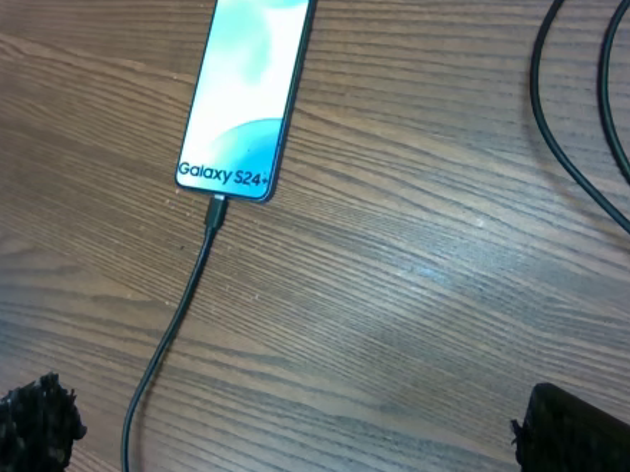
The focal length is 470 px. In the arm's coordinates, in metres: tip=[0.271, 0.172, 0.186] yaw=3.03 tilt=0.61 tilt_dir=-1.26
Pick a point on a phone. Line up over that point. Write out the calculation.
Phone: pixel (238, 123)
Where the gripper would land: (391, 329)
Error right in the picture ≈ -0.101 m
Error up in the picture ≈ 0.138 m
Picture right, in the arm's axes = (cos(yaw), sin(yaw)) = (cos(3.03), sin(3.03)) = (-0.994, 0.111)
Picture up, in the arm's axes = (-sin(yaw), cos(yaw)) = (-0.111, -0.994)
Move = error right · picture right + error up · picture up = -0.101 · (-0.994, 0.111) + 0.138 · (-0.111, -0.994) = (0.085, -0.148) m
Target = tip + move = (0.271, 0.172) + (0.085, -0.148) = (0.356, 0.024) m
Length of the move = √(0.085² + (-0.148)²) = 0.171 m
Already lined up (within 0.02 m)? 0.171 ≥ 0.02, so no
